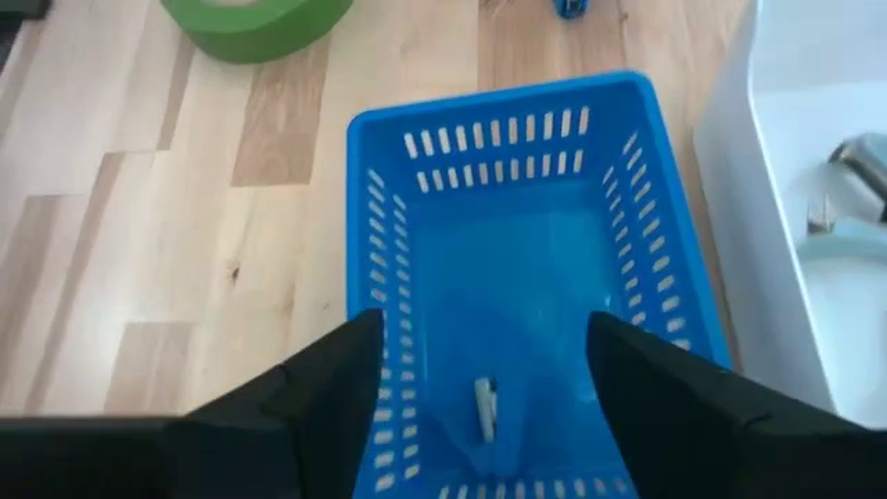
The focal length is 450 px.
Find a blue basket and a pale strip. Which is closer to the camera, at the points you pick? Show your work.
Blue basket: pixel (527, 264), depth: about 20.0 cm
Pale strip: pixel (485, 410), depth: about 16.9 cm
Depths: 16.9 < 20.0
Answer: pale strip
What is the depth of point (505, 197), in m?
0.211
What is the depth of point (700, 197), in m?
0.199
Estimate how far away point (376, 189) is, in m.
0.178
